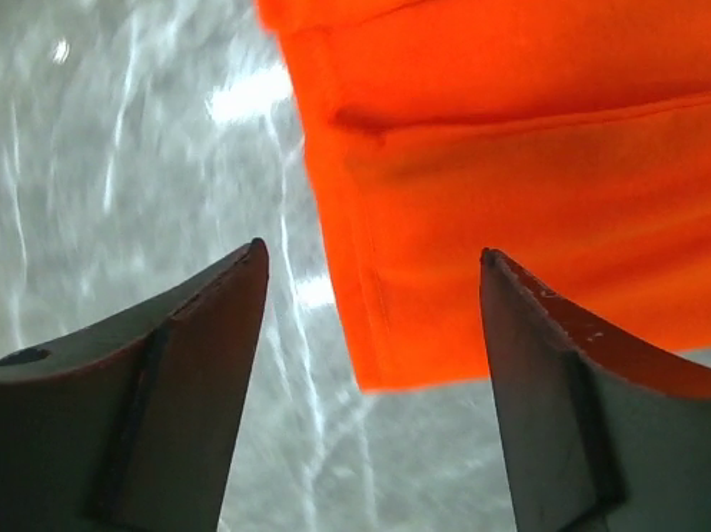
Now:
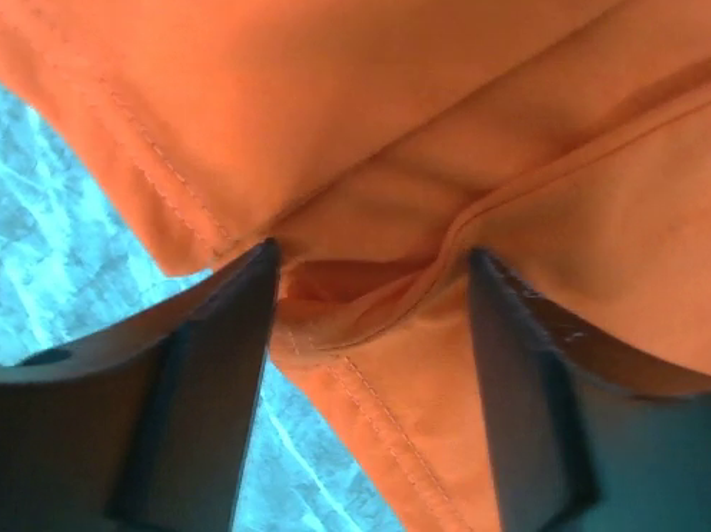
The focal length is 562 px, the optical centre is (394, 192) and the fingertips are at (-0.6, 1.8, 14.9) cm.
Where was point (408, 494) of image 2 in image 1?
[358, 315]
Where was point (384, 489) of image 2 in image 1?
[341, 309]
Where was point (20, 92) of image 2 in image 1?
out of view
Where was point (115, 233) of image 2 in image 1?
[231, 15]
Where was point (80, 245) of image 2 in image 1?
[201, 15]
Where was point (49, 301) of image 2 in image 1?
[151, 55]
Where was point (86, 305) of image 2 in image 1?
[179, 67]
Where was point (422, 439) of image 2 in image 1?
[386, 273]
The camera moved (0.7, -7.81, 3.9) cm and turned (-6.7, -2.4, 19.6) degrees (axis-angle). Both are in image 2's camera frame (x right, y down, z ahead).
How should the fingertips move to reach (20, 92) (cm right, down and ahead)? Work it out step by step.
Match in image 1: out of view, so can't triangulate
Depth by eye ≈ 13.0 cm
Right of the camera ≈ -8.8 cm
Down from the camera ≈ -2.4 cm
Offset = (right, down, depth) - fingertips = (-8.8, -2.4, 13.0) - (-0.6, 1.8, 14.9) = (-8.2, -4.2, -1.9) cm
Between the fingers? no
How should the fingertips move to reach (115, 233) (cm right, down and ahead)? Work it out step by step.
Match in image 1: (231, 15)
Lens distortion: small
With the camera's turn undone = (231, 15) rotated by (6.7, 2.4, -19.6) degrees = (188, 8)
Shift in y = 8 - 233 = -225 px
Pixels from centre = 8 - 192 = -184 px
Depth = (focal length × move down - pixels from centre × move ahead) / shift = (562 × (-7.81) - (-184) × 3.9) / (-225) = (-4389.22 - (-717.6)) / (-225) = -3671.62 / (-225) = 16.3 cm
Right of the camera = (x - centre x) × depth / focal length = (115 - 394) × 16.3 / 562 = -8.1 cm
Down from the camera = (y - centre y) × depth / focal length = (233 - 192) × 16.3 / 562 = 1.2 cm
Offset = (right, down, depth) - fingertips = (-8.1, 1.2, 16.3) - (-0.6, 1.8, 14.9) = (-7.5, -0.6, 1.4) cm
Between the fingers? no
